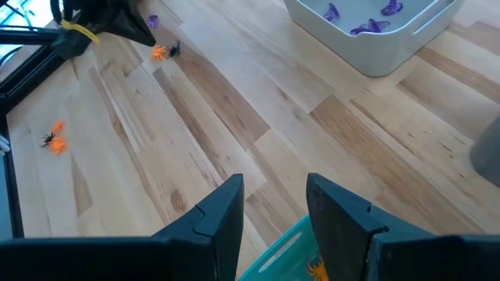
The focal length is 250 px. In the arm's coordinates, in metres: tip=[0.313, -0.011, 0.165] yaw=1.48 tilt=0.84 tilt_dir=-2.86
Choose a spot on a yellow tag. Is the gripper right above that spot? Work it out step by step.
Yellow tag: at (72, 26)
Going straight down, the gripper lands at: (328, 221)
Gap right in the picture ≈ -0.258 m
Gap up in the picture ≈ 0.219 m
Picture right, in the arm's axes = (cos(yaw), sin(yaw)) = (cos(1.48), sin(1.48)) = (0.091, 0.996)
Picture up, in the arm's axes = (-sin(yaw), cos(yaw)) = (-0.996, 0.091)
Move = gap right × picture right + gap up × picture up = -0.258 × (0.091, 0.996) + 0.219 × (-0.996, 0.091) = (-0.242, -0.237) m
New position = tip + move = (0.313, -0.011) + (-0.242, -0.237) = (0.071, -0.248) m
Distance to move = √((-0.242)² + (-0.237)²) = 0.339 m
Lined up (within 0.02 m)? 0.339 ≥ 0.02, so no
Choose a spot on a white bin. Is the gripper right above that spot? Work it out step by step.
White bin: at (376, 51)
Going straight down, the gripper lands at: (328, 221)
Gap right in the picture ≈ 0.068 m
Gap up in the picture ≈ 0.154 m
Picture right, in the arm's axes = (cos(yaw), sin(yaw)) = (cos(1.48), sin(1.48)) = (0.091, 0.996)
Picture up, in the arm's axes = (-sin(yaw), cos(yaw)) = (-0.996, 0.091)
Move = gap right × picture right + gap up × picture up = 0.068 × (0.091, 0.996) + 0.154 × (-0.996, 0.091) = (-0.147, 0.082) m
New position = tip + move = (0.313, -0.011) + (-0.147, 0.082) = (0.166, 0.071) m
Distance to move = √((-0.147)² + 0.082²) = 0.168 m
Lined up (within 0.02 m)? 0.168 ≥ 0.02, so no
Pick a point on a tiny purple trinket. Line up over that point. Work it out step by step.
Tiny purple trinket: at (333, 12)
Going straight down, the gripper lands at: (328, 221)
Gap right in the picture ≈ 0.037 m
Gap up in the picture ≈ 0.266 m
Picture right, in the arm's axes = (cos(yaw), sin(yaw)) = (cos(1.48), sin(1.48)) = (0.091, 0.996)
Picture up, in the arm's axes = (-sin(yaw), cos(yaw)) = (-0.996, 0.091)
Move = gap right × picture right + gap up × picture up = 0.037 × (0.091, 0.996) + 0.266 × (-0.996, 0.091) = (-0.262, 0.061) m
New position = tip + move = (0.313, -0.011) + (-0.262, 0.061) = (0.051, 0.050) m
Distance to move = √((-0.262)² + 0.061²) = 0.269 m
Already lined up (within 0.02 m)? 0.269 ≥ 0.02, so no
